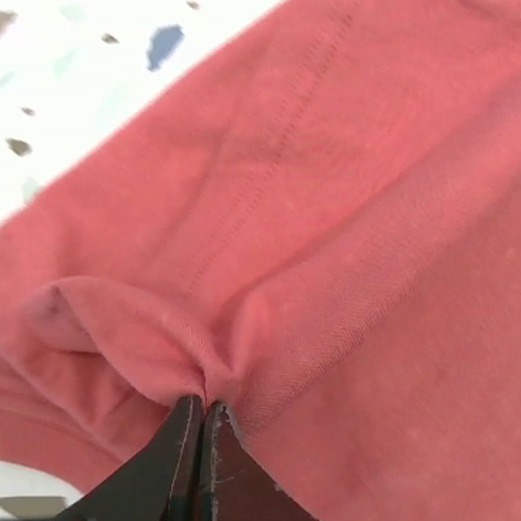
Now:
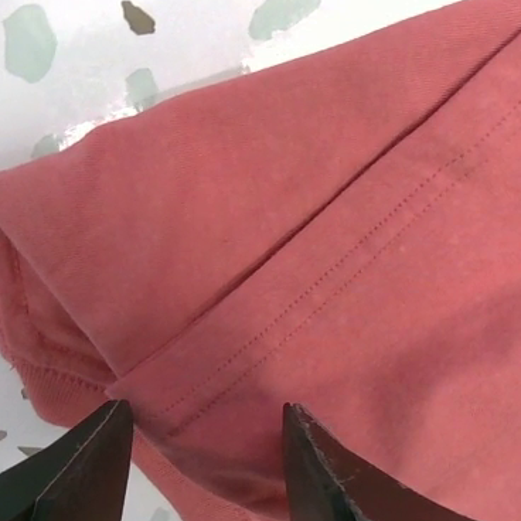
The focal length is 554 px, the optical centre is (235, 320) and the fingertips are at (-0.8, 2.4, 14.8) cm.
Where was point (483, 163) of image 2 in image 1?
[285, 141]
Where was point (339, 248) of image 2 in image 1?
[196, 247]
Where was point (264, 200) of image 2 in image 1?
[130, 232]
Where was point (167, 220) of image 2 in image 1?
[61, 266]
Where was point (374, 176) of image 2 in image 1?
[211, 186]
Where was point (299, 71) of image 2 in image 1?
[121, 137]
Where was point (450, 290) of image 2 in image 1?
[299, 244]
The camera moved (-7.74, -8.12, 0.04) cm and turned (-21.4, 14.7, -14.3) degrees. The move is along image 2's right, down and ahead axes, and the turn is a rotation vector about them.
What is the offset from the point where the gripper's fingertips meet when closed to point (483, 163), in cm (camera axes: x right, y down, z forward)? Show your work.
In image 1: (285, 141)
Lens distortion: small
Corrected for the turn = (285, 141) rotated by (21.4, -14.7, 14.3) degrees = (220, -127)
Disparity in y = -127 − 163 = -290 px
Pixels from centre = -127 − 320 = -447 px
Depth = (focal length × move down − pixels from centre × move ahead) / disparity = (554 × (-8.12) − (-447) × 0.04) / (-290) = (-4498.48 − (-17.88)) / (-290) = -4480.6 / (-290) = 15.5 cm
Right of the camera = (x − centre x) × depth / focal length = (483 − 235) × 15.5 / 554 = 6.9 cm
Down from the camera = (y − centre y) × depth / focal length = (163 − 320) × 15.5 / 554 = -4.4 cm
From the fingertips = (right, down, depth) − fingertips = (6.9, -4.4, 15.5) − (-0.8, 2.4, 14.8) = (7.7, -6.8, 0.7) cm
Between the fingers? no
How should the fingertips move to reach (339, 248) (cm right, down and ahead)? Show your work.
In image 1: (196, 247)
Lens distortion: small
Corrected for the turn = (196, 247) rotated by (21.4, -14.7, 14.3) degrees = (84, -25)
Disparity in y = -25 − 248 = -273 px
Pixels from centre = -25 − 320 = -345 px
Depth = (focal length × move down − pixels from centre × move ahead) / disparity = (554 × (-8.12) − (-345) × 0.04) / (-273) = (-4498.48 − (-13.8)) / (-273) = -4484.68 / (-273) = 16.4 cm
Right of the camera = (x − centre x) × depth / focal length = (339 − 235) × 16.4 / 554 = 3.1 cm
Down from the camera = (y − centre y) × depth / focal length = (248 − 320) × 16.4 / 554 = -2.1 cm
From the fingertips = (right, down, depth) − fingertips = (3.1, -2.1, 16.4) − (-0.8, 2.4, 14.8) = (3.9, -4.5, 1.6) cm
Between the fingers? no
